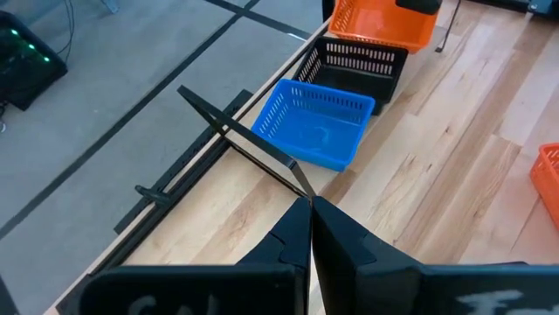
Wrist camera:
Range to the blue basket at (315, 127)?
Maybe 1.5 feet.
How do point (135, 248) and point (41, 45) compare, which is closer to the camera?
Should be point (135, 248).
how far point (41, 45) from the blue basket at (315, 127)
About 8.7 feet apart.
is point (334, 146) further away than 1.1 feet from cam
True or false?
true
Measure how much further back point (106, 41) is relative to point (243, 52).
That's about 1.4 feet.
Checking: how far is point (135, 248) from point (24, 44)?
Looks like 8.2 feet.
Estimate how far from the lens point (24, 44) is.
The depth is 6.8 feet.
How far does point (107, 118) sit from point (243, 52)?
They're about 3.4 feet apart.
